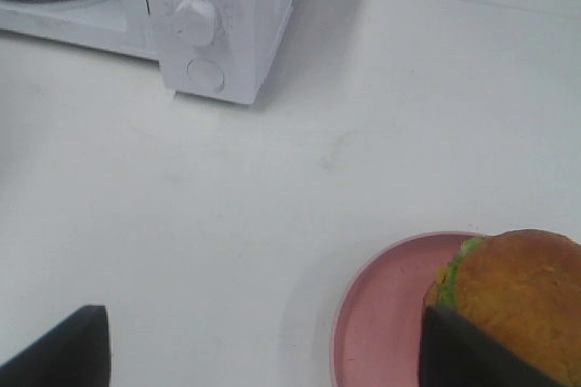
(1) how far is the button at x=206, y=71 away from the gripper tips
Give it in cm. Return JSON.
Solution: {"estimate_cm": 41.2}
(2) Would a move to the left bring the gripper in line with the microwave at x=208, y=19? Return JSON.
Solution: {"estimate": true}
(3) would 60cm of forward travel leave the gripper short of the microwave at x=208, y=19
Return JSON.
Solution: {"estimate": false}
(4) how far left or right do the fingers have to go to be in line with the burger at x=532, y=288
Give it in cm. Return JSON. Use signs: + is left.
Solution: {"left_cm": -15.5}
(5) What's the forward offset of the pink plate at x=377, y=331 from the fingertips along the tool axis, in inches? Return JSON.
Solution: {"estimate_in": 9.3}
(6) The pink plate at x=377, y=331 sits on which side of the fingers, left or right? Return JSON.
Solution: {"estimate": "right"}
